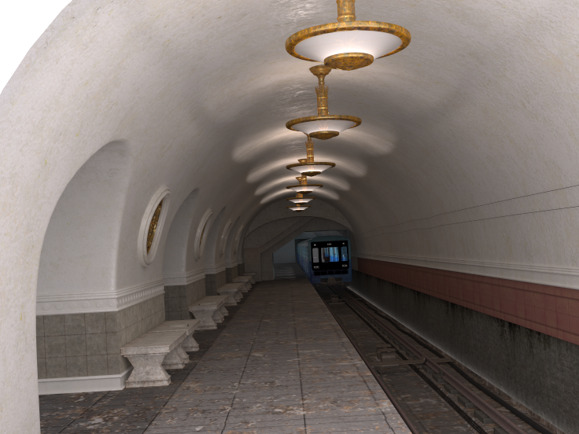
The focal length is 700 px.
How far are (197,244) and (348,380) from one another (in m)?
8.10

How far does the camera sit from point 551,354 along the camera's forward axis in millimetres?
9381

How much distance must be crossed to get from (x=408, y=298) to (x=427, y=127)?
10302 millimetres

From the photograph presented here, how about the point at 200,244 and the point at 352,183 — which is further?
the point at 352,183

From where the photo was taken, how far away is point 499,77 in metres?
7.57

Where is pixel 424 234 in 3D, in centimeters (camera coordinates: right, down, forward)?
(329, 43, 1690)

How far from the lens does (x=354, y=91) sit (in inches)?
419

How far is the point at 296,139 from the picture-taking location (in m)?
15.4

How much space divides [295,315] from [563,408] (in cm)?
840

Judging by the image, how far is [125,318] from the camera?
9.12 metres

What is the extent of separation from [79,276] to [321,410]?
142 inches

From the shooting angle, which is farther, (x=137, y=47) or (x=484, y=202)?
(x=484, y=202)

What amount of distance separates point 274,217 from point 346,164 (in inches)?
580

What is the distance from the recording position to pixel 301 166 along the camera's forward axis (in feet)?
45.2

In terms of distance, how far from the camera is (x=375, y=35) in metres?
5.30

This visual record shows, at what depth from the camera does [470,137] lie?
996 centimetres

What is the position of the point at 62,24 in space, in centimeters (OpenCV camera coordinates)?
(-145, -123, 458)

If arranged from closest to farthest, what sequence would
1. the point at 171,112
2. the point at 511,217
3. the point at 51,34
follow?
the point at 51,34, the point at 171,112, the point at 511,217

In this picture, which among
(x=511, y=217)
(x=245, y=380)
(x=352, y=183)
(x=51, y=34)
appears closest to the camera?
(x=51, y=34)

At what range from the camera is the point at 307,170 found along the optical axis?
548 inches

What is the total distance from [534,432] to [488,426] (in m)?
0.68

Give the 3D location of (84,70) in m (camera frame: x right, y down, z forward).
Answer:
(-1.53, -1.10, 5.34)

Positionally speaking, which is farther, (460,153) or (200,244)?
(200,244)
